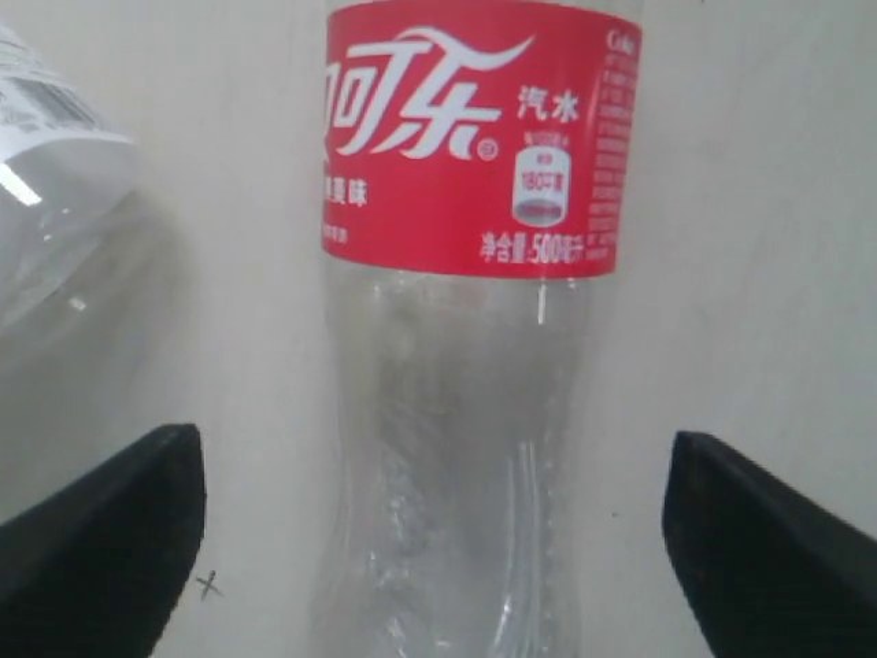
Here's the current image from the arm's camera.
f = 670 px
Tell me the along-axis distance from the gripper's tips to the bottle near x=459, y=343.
63 millimetres ahead.

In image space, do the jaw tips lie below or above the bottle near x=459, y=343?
In the picture, the jaw tips are below the bottle near x=459, y=343.

